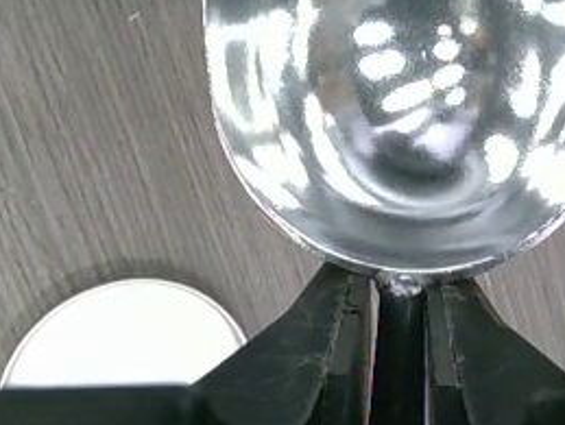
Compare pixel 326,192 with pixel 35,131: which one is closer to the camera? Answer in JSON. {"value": "pixel 326,192"}
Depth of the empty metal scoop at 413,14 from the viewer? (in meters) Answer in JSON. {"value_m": 0.119}
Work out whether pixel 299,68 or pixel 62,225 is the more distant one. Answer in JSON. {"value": "pixel 62,225"}
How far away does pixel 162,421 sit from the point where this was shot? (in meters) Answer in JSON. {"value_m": 0.035}
